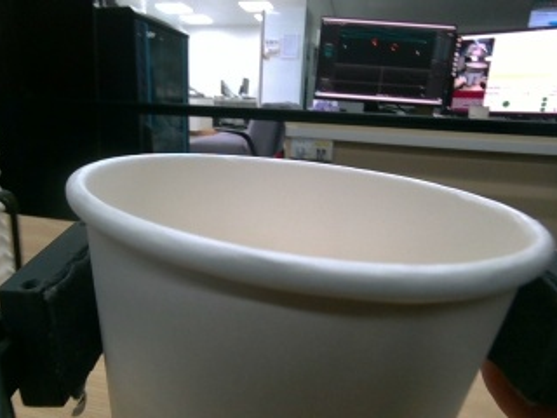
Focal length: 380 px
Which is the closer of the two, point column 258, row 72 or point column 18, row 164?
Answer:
Point column 18, row 164
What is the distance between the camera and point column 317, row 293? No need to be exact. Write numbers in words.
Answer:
Four centimetres
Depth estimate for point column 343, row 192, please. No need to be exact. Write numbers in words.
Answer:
Eleven centimetres
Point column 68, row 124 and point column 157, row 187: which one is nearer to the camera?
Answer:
Point column 157, row 187
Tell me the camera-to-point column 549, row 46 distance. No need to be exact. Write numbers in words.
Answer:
One hundred sixty-six centimetres
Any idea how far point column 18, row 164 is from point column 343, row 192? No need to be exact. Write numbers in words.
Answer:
One hundred sixty-five centimetres
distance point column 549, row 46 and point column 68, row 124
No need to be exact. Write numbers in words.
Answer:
One hundred ninety-eight centimetres
